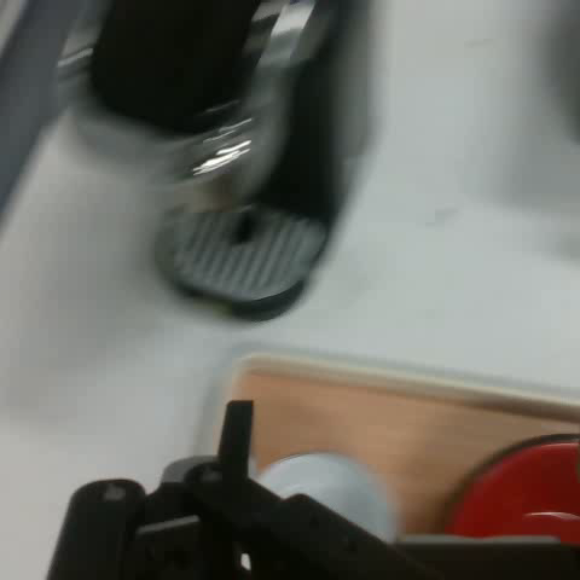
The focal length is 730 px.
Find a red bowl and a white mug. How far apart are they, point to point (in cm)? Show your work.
Red bowl: at (532, 502), depth ≈ 45.0 cm
White mug: at (320, 488), depth ≈ 45.4 cm
Difference in the image plane ≈ 12.9 cm
Depth difference = 45.4 - 45.0 = 0.4 cm
Straight-line distance = √(difference in the image plane² + depth difference²) = √(12.9² + 0.4²) = 12.9 cm
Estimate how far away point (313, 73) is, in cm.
39.2
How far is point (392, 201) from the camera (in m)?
0.546
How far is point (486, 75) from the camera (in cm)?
57.5
